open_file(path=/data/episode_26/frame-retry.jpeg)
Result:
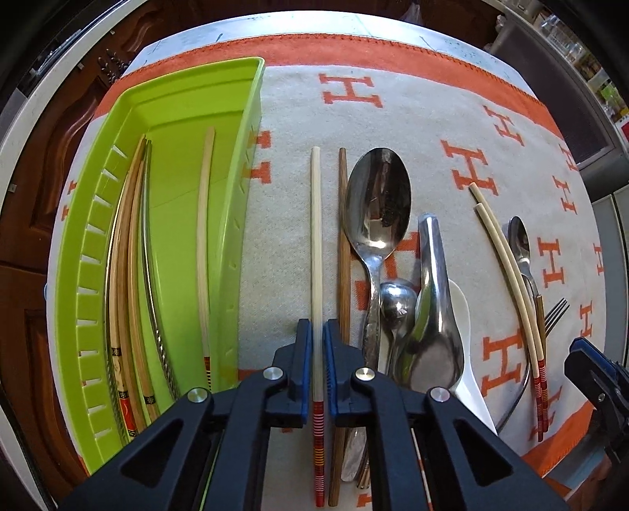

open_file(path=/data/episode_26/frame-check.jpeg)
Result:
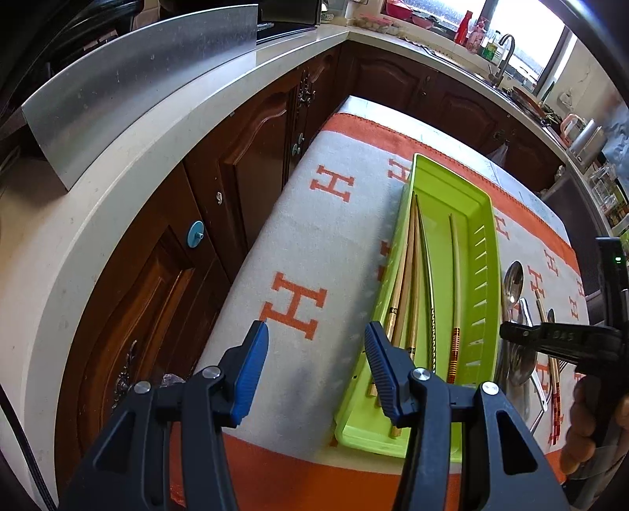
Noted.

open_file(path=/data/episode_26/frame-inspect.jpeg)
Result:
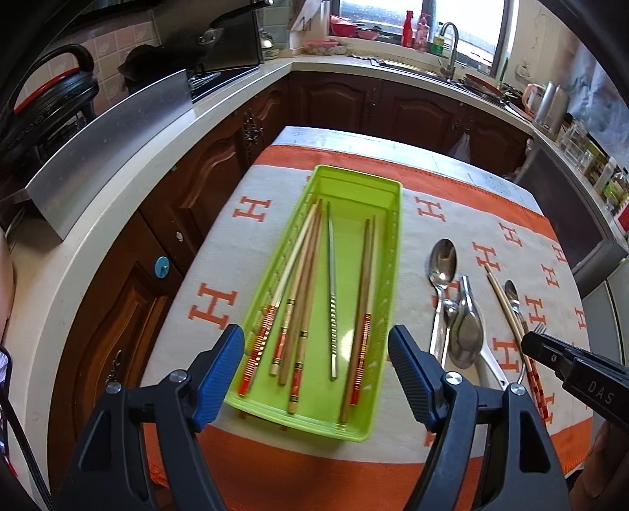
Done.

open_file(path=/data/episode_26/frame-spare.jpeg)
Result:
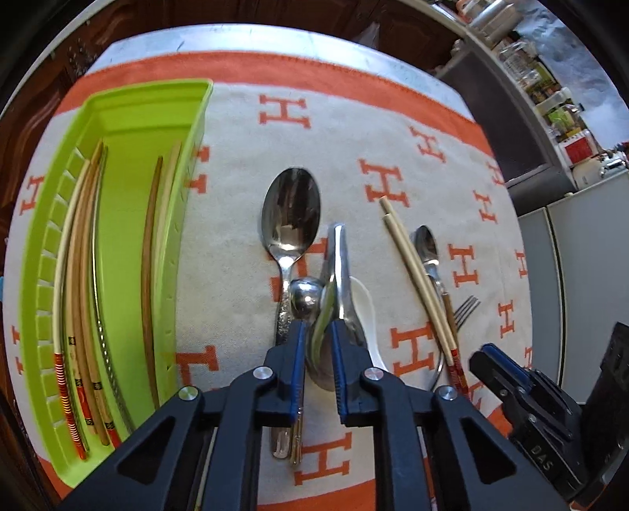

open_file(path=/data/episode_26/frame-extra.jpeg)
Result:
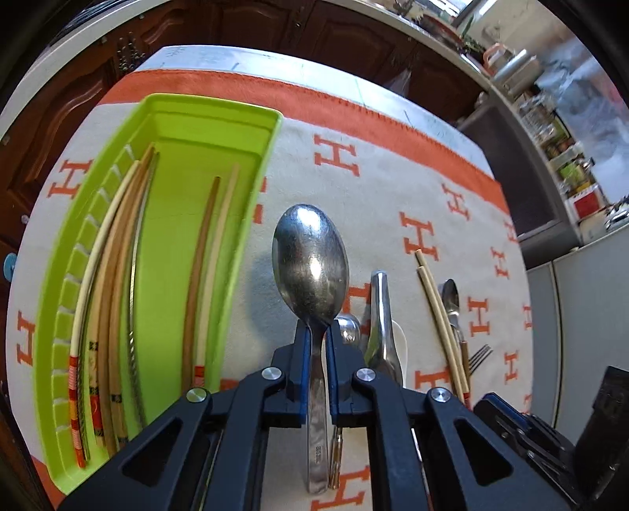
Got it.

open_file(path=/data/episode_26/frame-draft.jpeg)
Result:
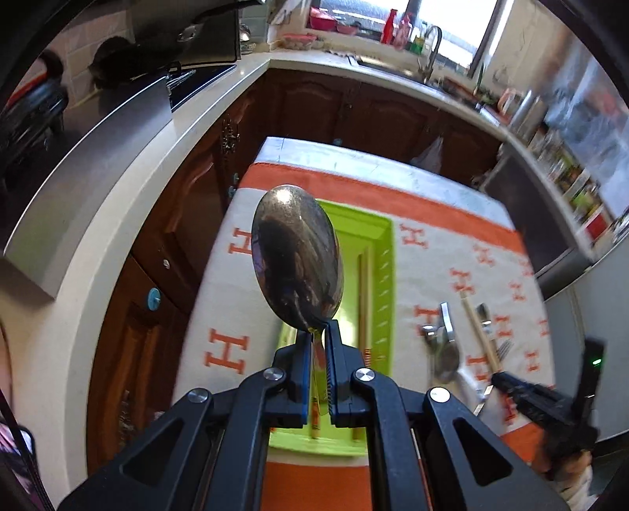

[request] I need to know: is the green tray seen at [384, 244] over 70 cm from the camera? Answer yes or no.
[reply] No
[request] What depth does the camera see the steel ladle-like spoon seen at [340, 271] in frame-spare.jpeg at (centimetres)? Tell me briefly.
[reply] About 15.8 cm.
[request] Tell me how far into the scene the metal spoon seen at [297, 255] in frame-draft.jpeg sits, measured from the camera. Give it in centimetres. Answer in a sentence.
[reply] It's about 8.9 cm away.
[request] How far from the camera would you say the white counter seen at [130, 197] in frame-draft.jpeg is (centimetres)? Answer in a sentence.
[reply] The camera is 21.8 cm from the white counter seen at [130, 197] in frame-draft.jpeg.
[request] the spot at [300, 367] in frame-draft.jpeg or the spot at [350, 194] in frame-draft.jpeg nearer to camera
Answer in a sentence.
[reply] The spot at [300, 367] in frame-draft.jpeg sits closer.
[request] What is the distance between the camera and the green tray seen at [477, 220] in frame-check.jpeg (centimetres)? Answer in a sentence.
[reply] I'd estimate 25.5 cm.
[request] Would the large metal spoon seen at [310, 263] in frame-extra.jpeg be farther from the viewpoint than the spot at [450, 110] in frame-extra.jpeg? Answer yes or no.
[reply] No
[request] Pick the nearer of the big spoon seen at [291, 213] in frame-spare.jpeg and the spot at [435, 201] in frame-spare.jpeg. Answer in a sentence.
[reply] The big spoon seen at [291, 213] in frame-spare.jpeg is closer to the camera.
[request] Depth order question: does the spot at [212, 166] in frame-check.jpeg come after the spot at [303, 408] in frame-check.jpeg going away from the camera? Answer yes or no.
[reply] Yes
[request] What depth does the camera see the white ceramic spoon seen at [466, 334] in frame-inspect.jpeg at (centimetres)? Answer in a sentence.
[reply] The camera is 20.8 cm from the white ceramic spoon seen at [466, 334] in frame-inspect.jpeg.
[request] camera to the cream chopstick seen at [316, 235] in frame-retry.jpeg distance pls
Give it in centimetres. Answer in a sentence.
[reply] It's roughly 13.5 cm from the lens.
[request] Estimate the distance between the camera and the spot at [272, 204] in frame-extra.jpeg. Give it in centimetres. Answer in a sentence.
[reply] Its depth is about 18.0 cm.
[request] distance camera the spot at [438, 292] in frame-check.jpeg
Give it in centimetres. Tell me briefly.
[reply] Maybe 21.9 cm.
